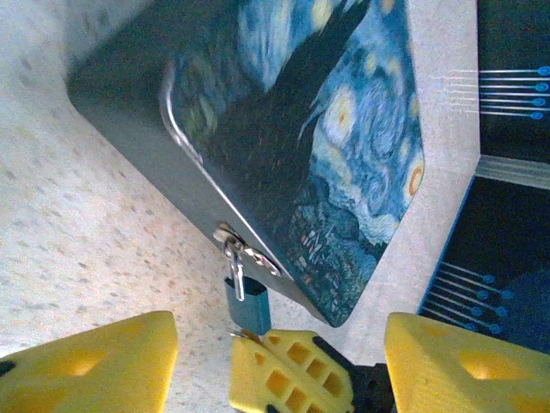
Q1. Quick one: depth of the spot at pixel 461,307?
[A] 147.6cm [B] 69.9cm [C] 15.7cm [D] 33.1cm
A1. [B]

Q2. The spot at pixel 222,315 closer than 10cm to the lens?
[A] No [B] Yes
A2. [A]

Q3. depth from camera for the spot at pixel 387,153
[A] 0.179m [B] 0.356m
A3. [A]

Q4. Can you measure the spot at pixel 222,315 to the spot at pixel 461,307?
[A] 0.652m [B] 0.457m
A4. [A]

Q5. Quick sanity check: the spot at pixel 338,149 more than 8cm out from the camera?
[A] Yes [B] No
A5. [A]

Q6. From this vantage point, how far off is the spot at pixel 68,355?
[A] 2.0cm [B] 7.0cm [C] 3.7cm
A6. [B]

